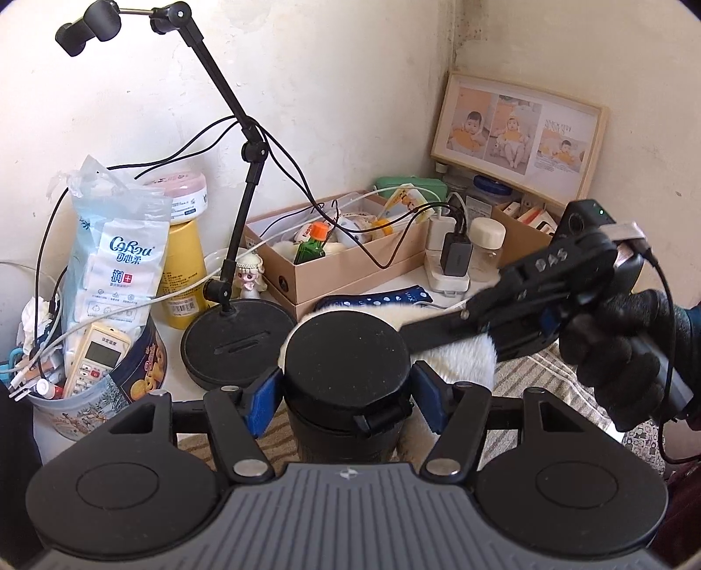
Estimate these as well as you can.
What's the camera's distance to the striped cloth seen at (543, 376) (centimetres)? Just the number. 38.2
distance camera the black container seen at (347, 351)
[centimetres] Just the number. 13.1
Who's farther from the camera here, the spot at (342, 179) or the spot at (134, 71)? spot at (342, 179)
What depth does the camera see the spot at (300, 349) at (centimetres)? Just the number. 12.9
For the spot at (338, 202) and the spot at (367, 260), how much farther from the camera is the first (centimetres)? Just the number. 12.7
